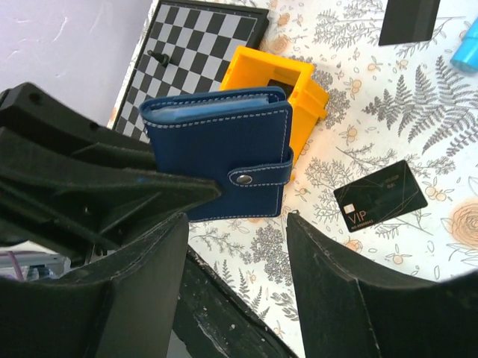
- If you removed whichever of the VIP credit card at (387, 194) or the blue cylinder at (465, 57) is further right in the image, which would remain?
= the VIP credit card
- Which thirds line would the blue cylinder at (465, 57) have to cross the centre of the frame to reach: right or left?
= left
